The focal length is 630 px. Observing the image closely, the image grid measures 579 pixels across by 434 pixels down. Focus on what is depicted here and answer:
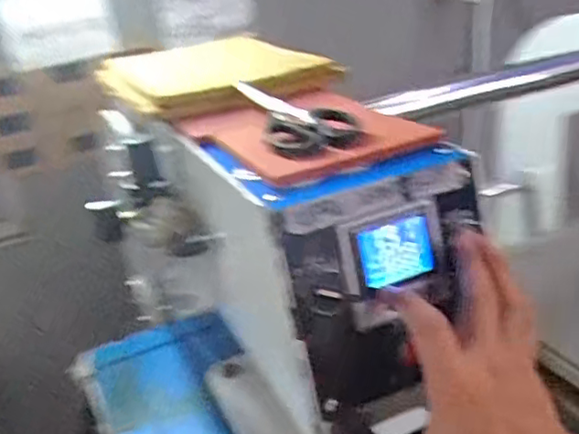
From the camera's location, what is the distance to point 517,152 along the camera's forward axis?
1.15 meters

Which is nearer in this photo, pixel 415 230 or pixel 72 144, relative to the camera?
pixel 415 230

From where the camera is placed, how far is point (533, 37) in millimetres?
968

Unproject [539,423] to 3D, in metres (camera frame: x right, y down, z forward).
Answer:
(0.145, 0.120, 0.362)

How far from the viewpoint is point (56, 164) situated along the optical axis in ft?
3.37

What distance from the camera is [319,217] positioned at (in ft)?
1.30

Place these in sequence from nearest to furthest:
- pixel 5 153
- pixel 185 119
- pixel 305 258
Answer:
pixel 305 258
pixel 185 119
pixel 5 153

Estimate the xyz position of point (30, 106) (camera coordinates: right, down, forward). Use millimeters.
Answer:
(-405, -173, 980)

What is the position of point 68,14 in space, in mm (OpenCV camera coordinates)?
(-371, -341, 1049)

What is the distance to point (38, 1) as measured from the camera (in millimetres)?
1056

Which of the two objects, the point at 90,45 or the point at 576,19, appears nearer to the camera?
the point at 576,19

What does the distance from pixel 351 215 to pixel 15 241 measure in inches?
33.65

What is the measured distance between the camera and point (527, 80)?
915 mm

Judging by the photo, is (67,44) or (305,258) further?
(67,44)

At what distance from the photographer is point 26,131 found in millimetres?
1004

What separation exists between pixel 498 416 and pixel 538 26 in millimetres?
797

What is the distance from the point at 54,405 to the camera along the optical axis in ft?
3.58

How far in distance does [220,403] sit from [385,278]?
0.31m

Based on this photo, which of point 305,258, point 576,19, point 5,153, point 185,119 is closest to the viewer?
point 305,258

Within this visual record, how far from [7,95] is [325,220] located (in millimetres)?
767

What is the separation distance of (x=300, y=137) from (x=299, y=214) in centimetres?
10.2

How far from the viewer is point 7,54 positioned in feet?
3.09

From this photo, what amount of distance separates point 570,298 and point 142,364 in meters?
0.74
